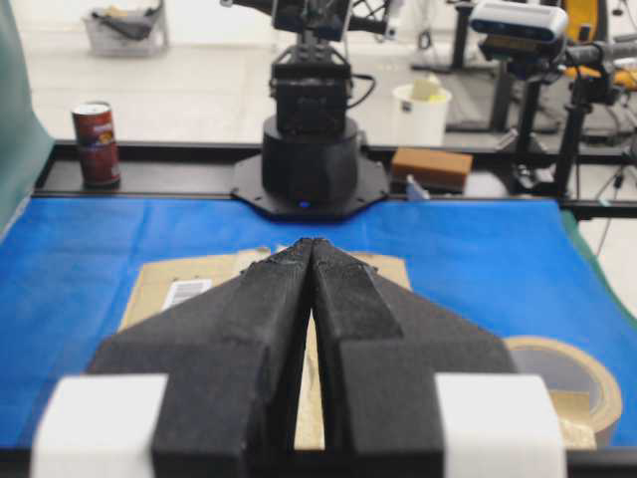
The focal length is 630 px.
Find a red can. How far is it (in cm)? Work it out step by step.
Pixel: (97, 143)
Opposite edges: (90, 102), (102, 188)
Size in pixels = sqrt((102 - 90)^2 + (188 - 102)^2) = 87 px
Real size: about 11.3 cm
Distance = focal length * real size / size in pixels = 630 * 11.3 / 87 = 81.8 cm
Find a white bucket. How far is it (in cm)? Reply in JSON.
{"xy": [421, 114], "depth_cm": 252.6}
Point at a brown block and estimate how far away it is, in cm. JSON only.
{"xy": [432, 166], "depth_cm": 84.4}
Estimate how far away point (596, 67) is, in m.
0.769
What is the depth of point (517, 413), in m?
0.063
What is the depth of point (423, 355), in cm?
7.1
